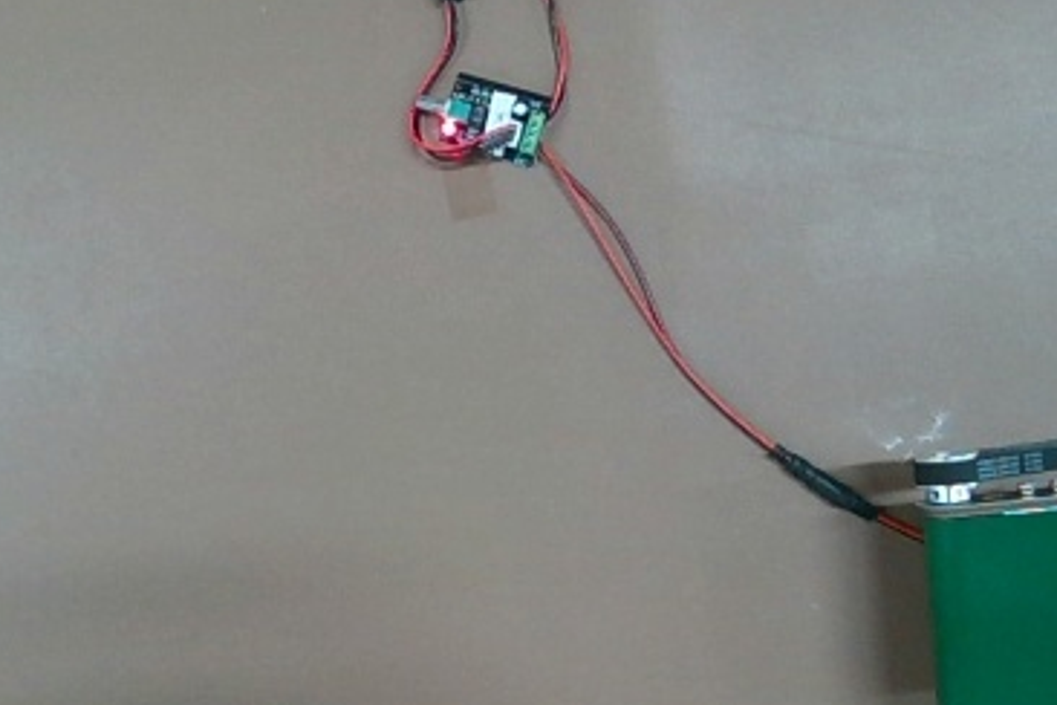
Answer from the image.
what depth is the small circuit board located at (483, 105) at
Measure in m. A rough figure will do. 0.55 meters
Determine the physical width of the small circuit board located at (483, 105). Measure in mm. 35 millimeters
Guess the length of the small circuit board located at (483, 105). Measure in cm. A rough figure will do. 5 centimeters
